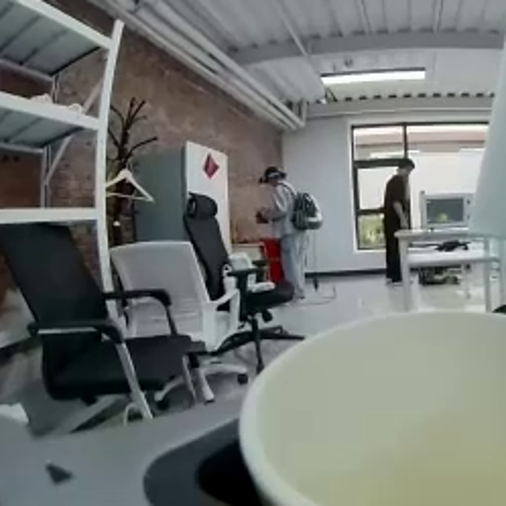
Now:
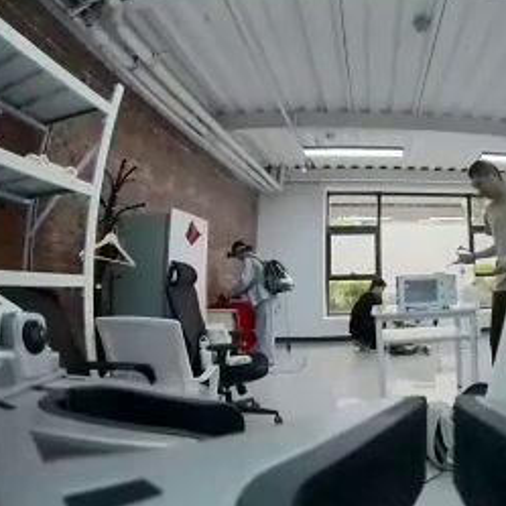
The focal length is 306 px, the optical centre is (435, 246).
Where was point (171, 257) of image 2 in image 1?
[189, 189]
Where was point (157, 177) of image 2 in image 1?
[172, 118]
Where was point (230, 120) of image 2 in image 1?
[243, 56]
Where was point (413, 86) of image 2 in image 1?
[432, 0]
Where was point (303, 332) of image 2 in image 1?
[333, 266]
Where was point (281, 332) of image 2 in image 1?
[310, 267]
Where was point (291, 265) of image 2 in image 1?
[319, 200]
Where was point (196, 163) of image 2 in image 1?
[212, 103]
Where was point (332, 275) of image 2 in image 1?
[361, 210]
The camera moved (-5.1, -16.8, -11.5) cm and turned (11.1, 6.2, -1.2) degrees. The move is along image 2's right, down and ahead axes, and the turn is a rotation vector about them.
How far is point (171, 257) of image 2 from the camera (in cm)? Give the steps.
In image 1: (189, 189)
Lens distortion: too large to triangulate
Depth by eye ≈ 177.8 cm
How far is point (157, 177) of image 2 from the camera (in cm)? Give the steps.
In image 1: (172, 118)
Lens distortion: too large to triangulate
Depth by eye ≈ 226.8 cm
